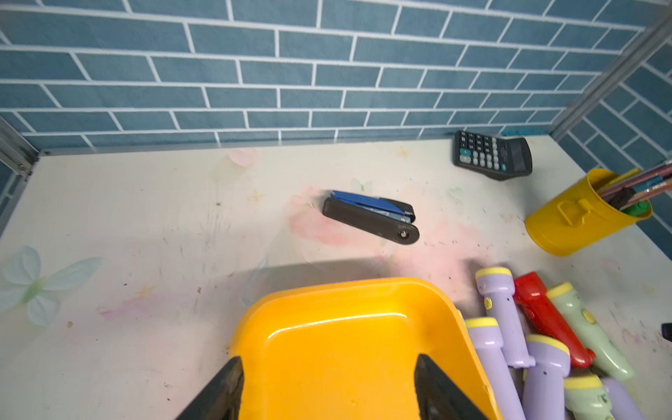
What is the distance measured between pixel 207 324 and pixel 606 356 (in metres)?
0.517

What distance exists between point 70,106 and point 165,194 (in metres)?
0.195

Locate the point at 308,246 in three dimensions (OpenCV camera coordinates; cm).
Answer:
(-3.1, 3.2, 36.3)

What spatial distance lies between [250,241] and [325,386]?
0.676 feet

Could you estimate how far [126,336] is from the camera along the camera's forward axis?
0.893 feet

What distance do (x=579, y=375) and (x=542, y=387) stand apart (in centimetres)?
9.1

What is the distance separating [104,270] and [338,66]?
1.474ft

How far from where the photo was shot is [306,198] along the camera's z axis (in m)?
0.410

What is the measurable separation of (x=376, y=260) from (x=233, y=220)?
0.230m

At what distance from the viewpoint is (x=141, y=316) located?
285mm

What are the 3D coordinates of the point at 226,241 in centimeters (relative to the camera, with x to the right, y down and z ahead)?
(-15.1, 2.3, 34.8)

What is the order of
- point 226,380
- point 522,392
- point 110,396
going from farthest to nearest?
1. point 522,392
2. point 110,396
3. point 226,380

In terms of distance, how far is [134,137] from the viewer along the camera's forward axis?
42.8cm

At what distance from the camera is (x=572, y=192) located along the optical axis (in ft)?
1.245

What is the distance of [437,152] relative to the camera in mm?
531

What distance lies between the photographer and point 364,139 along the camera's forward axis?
1.783 ft

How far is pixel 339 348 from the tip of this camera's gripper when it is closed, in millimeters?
221

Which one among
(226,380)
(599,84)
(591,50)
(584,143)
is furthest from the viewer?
(584,143)

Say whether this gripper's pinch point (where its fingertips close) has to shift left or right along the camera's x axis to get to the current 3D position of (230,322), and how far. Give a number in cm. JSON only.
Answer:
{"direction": "left", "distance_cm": 12.3}

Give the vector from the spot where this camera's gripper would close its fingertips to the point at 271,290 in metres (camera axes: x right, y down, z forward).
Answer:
(-0.078, 0.034, 0.226)

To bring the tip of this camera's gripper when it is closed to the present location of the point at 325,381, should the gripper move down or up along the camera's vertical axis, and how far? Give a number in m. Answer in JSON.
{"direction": "down", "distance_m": 0.120}

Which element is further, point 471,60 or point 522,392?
point 471,60

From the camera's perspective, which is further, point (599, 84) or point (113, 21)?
point (599, 84)

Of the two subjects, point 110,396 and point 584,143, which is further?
point 584,143

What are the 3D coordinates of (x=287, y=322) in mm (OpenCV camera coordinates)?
(-51, 114, 295)

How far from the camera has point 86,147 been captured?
42.5 centimetres

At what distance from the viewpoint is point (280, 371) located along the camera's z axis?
273 mm
